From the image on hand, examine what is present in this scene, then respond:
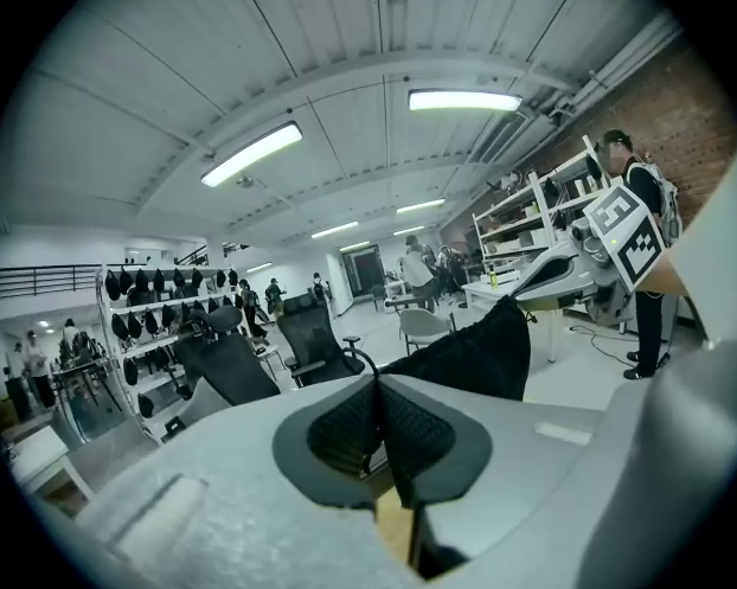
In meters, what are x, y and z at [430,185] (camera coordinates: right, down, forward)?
(1.388, -2.435, 3.483)

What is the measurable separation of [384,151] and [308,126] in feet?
3.83

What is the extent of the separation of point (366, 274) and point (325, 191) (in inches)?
96.95

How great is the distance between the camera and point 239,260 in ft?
14.14

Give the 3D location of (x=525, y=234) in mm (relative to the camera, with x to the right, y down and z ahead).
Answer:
(2359, -891, 2080)

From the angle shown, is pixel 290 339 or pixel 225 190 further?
pixel 225 190

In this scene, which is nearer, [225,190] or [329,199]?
[225,190]

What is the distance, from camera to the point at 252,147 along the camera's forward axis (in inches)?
44.04

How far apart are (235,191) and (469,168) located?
423.1 centimetres

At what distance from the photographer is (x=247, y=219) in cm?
292.6

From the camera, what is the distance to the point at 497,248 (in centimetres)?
297.0

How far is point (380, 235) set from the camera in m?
4.59

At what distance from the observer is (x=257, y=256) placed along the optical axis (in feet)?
14.10

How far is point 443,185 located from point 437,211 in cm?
81.2

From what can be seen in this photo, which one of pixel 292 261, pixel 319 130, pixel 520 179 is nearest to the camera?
pixel 319 130

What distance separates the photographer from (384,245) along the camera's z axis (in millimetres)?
4676

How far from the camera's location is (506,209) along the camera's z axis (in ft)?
8.73

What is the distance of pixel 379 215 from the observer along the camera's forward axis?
4.33 meters

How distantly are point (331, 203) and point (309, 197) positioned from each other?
0.72 meters

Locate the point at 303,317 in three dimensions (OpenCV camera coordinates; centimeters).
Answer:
(-63.6, 22.5, 170.7)

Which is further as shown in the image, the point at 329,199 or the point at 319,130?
the point at 329,199

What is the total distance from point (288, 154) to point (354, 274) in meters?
3.31

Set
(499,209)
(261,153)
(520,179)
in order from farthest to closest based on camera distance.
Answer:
(499,209) > (520,179) > (261,153)
